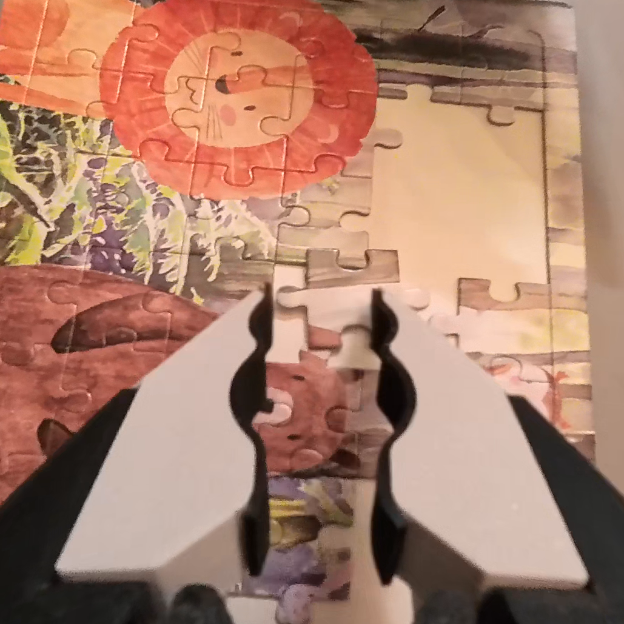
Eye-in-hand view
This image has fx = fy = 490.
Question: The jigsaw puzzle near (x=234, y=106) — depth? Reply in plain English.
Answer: The distance from the camera to the jigsaw puzzle near (x=234, y=106) comes out to 18.3cm.

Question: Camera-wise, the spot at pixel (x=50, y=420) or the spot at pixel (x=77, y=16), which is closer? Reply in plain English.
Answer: For the spot at pixel (x=50, y=420) versus the spot at pixel (x=77, y=16), closer to the camera is the spot at pixel (x=50, y=420).

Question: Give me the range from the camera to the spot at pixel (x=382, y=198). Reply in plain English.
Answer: The camera is separated from the spot at pixel (x=382, y=198) by 17.4cm.

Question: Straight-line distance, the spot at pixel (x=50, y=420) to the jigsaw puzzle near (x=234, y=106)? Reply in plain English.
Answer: The spot at pixel (x=50, y=420) and the jigsaw puzzle near (x=234, y=106) are 12.4cm apart.

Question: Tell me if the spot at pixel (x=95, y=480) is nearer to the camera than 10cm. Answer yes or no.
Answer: yes

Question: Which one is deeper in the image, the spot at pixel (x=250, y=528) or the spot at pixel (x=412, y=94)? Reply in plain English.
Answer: Between the spot at pixel (x=412, y=94) and the spot at pixel (x=250, y=528), the object deeper in the scene is the spot at pixel (x=412, y=94).

